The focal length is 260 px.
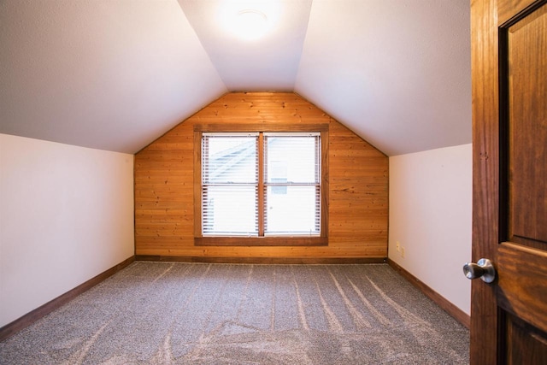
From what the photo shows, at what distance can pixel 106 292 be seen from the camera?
2770mm

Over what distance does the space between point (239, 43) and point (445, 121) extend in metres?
1.92

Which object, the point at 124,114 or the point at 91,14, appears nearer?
the point at 91,14

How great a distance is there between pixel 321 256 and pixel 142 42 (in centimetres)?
322

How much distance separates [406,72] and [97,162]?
3.34 m

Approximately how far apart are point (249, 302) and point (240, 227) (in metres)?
1.33

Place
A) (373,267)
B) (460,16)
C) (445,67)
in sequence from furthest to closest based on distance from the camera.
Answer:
1. (373,267)
2. (445,67)
3. (460,16)

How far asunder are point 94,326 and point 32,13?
2260 mm

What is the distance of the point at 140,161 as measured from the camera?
376 centimetres

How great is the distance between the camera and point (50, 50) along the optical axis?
159cm

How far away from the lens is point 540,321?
2.17ft

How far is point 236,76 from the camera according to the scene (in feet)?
10.3

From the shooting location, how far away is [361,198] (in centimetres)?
368

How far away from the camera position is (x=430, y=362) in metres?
1.74

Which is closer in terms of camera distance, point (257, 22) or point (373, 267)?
point (257, 22)

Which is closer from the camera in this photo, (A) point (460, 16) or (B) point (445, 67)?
(A) point (460, 16)

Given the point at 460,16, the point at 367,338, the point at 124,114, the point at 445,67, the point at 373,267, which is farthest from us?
the point at 373,267

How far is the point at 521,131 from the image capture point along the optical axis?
72 centimetres

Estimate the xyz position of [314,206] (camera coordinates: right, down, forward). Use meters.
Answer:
(0.61, 0.35, 3.77)

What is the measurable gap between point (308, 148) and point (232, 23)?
81.1 inches

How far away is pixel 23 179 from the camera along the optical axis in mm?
2129

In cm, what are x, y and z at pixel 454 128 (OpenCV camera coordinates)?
(150, -45, 212)

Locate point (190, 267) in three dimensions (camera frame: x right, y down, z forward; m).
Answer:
(-1.16, 1.18, 3.55)
